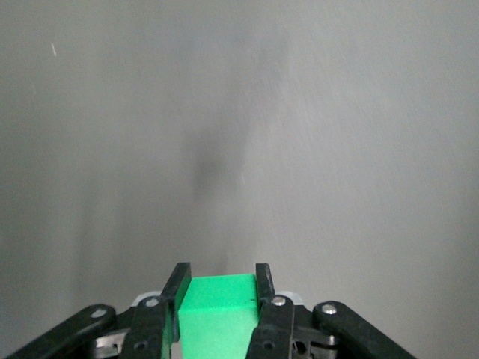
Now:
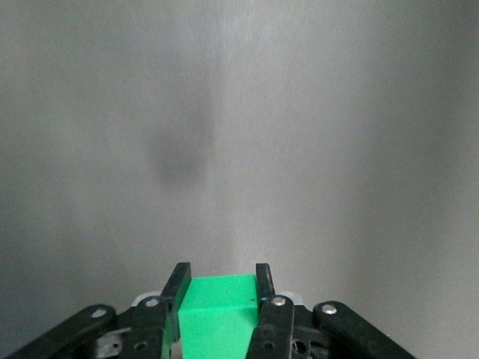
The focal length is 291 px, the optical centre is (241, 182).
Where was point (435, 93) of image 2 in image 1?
out of view
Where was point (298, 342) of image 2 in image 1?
on the gripper
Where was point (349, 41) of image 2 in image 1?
out of view
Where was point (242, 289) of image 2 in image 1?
moved
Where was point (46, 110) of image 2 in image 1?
out of view
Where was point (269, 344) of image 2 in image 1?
on the gripper
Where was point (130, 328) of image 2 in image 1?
on the gripper
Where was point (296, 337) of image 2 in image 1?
on the gripper
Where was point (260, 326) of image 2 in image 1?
on the gripper
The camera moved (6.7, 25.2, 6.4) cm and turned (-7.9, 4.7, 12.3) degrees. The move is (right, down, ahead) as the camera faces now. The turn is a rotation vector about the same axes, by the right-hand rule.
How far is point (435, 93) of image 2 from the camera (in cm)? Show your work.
Match in image 1: out of view, so can't triangulate
Depth by eye ≈ 26.3 cm
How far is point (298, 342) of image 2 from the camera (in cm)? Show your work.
Match in image 1: it moves with the camera, so can't triangulate
Depth by eye ≈ 10.7 cm
